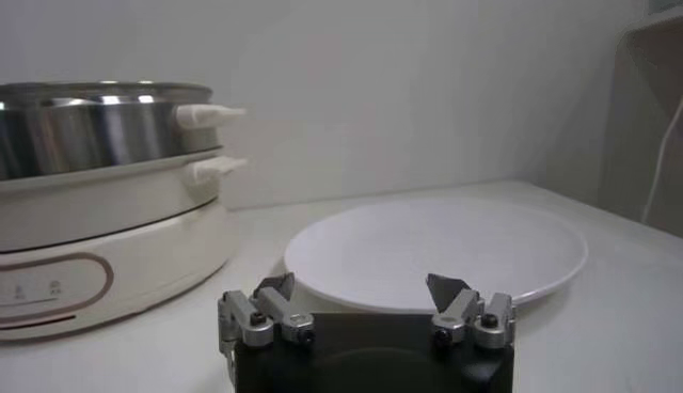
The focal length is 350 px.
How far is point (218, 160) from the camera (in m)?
0.40
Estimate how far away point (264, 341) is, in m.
0.14
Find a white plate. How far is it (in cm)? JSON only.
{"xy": [439, 248], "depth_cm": 42.6}
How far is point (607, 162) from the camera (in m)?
0.74
